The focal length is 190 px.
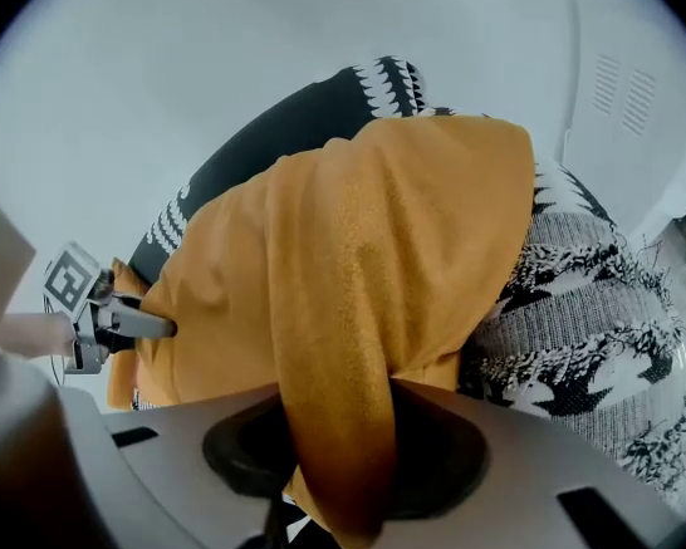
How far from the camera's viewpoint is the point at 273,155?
32.1 centimetres

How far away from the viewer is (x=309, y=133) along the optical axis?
29.4 centimetres

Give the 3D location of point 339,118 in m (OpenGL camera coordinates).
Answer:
(-0.006, 0.265, -0.273)

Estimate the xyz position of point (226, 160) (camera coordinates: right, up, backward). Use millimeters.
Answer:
(-249, 249, -340)

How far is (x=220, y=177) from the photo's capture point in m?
0.35

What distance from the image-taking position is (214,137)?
0.33m

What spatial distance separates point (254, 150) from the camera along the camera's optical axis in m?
0.32

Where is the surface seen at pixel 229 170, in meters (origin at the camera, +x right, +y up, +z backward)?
(-0.242, 0.226, -0.345)

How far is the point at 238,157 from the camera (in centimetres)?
33.3

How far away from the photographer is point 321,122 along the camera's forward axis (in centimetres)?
28.2

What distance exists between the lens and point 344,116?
270mm

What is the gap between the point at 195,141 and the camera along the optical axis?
0.32m
